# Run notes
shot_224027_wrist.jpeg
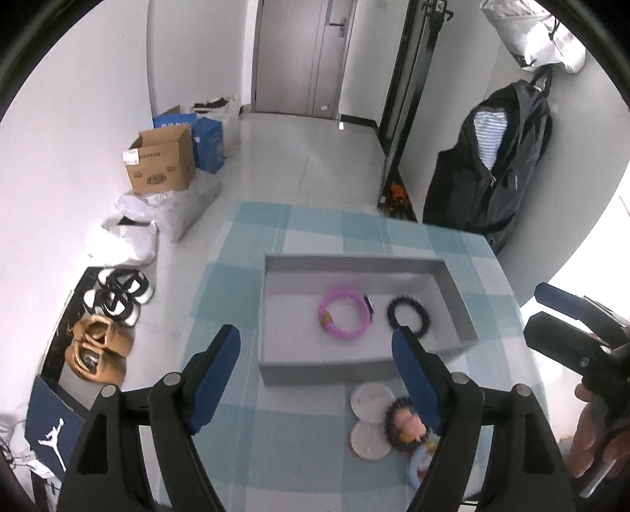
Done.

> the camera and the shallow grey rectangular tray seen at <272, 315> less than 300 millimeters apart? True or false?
True
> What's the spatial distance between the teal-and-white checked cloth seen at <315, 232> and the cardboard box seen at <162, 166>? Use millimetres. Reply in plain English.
I get 776 millimeters.
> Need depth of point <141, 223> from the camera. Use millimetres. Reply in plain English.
It's roughly 786 millimeters from the lens.
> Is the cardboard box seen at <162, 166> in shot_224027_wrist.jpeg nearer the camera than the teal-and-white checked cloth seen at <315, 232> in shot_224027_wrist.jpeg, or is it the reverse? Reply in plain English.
That would be the teal-and-white checked cloth.
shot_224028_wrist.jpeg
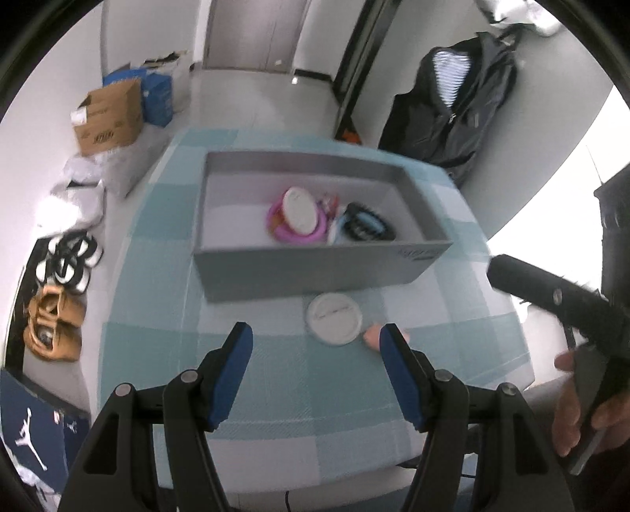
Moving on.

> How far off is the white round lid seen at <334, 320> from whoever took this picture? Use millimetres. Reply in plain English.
About 172 millimeters from the camera.
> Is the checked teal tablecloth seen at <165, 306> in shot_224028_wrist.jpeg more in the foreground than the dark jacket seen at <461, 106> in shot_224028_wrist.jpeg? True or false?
True
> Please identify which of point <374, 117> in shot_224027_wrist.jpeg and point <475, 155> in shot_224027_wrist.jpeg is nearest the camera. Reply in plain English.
Point <475, 155> in shot_224027_wrist.jpeg, it seems.
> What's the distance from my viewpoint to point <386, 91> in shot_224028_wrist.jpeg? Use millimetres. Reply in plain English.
It's about 796 millimeters away.
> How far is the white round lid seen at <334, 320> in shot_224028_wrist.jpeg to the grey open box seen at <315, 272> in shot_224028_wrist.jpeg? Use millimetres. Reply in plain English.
They're about 43 millimeters apart.
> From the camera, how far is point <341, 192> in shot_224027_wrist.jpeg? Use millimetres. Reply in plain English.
Depth: 1156 millimeters.
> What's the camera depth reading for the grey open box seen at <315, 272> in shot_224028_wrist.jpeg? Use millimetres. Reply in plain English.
The grey open box seen at <315, 272> in shot_224028_wrist.jpeg sits about 151 millimeters away.
